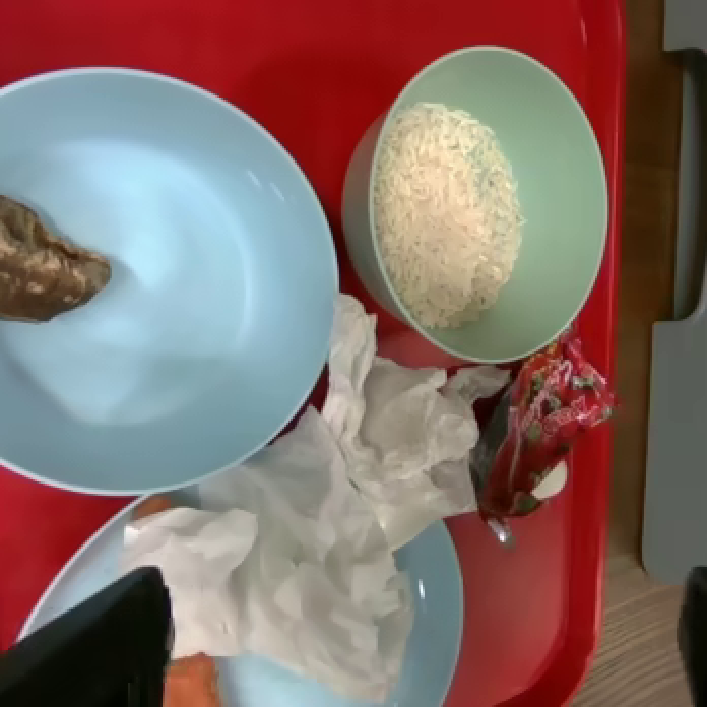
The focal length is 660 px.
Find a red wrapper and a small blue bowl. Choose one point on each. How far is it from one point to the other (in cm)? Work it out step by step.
Red wrapper: at (559, 399), depth ≈ 34.5 cm
Small blue bowl: at (120, 397), depth ≈ 22.8 cm
Difference across the image ≈ 17.5 cm
Depth difference = 34.5 - 22.8 = 11.7 cm
Total distance = √(difference across the image² + depth difference²) = √(17.5² + 11.7²) = 21.1 cm
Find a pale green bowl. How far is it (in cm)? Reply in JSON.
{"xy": [486, 80], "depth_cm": 26.6}
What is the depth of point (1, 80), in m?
0.199
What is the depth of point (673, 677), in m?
0.461
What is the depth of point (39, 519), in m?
0.221
